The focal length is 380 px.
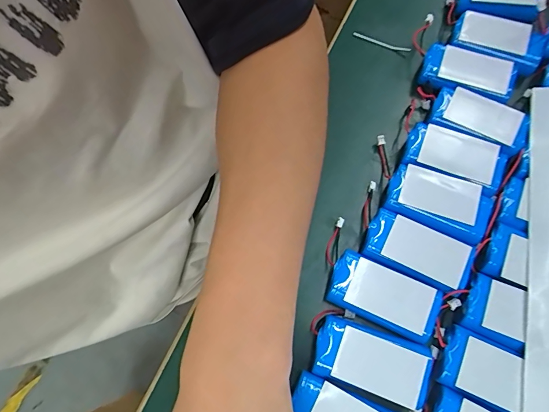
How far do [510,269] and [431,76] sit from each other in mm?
155

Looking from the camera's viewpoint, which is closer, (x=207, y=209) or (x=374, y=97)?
(x=374, y=97)

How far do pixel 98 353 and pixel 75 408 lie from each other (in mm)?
118

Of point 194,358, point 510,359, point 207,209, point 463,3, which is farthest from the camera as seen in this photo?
point 207,209

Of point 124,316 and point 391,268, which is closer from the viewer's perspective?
point 391,268

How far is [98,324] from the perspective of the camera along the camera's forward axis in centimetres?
36.0

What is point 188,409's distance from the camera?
0.180 metres

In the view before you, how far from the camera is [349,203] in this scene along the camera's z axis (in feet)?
0.914

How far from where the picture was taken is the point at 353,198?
11.05 inches

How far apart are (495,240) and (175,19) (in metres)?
0.248

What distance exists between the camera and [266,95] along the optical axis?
0.770 feet

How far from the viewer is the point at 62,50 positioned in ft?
0.638

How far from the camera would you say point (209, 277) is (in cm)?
19.8

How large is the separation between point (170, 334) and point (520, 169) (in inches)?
31.94

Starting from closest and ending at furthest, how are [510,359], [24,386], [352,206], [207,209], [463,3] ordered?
[510,359], [352,206], [463,3], [207,209], [24,386]

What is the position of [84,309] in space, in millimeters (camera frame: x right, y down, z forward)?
(-174, 95, 346)

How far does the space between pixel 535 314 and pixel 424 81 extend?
181mm

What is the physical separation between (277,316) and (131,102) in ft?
0.662

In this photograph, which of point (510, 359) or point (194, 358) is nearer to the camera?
point (194, 358)

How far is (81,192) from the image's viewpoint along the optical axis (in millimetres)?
278

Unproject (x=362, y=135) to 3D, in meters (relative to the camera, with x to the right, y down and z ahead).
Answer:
(0.071, -0.057, 0.304)

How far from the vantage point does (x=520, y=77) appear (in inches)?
11.82

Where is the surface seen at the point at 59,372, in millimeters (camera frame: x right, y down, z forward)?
(-511, 396, 898)
